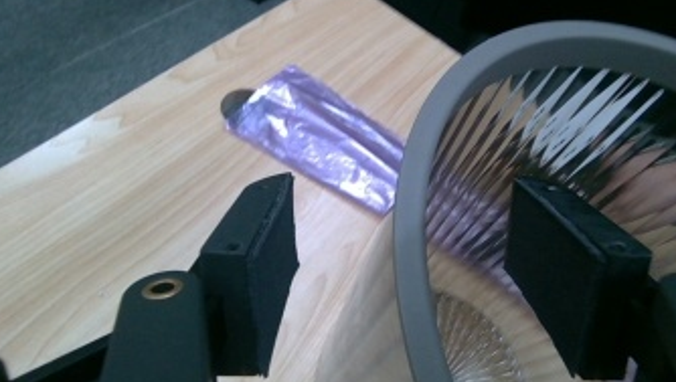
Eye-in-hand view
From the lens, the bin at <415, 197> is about 0.112 meters away.
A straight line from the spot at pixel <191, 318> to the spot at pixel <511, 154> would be 0.167 meters long.
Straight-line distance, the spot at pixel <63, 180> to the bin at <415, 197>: 0.349 meters.
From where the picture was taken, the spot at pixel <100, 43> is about 1.283 meters away.
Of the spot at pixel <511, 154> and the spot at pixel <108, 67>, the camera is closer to the spot at pixel <511, 154>.
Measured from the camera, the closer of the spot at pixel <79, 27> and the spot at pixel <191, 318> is the spot at pixel <191, 318>.
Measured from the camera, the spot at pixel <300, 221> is 0.382 meters away.
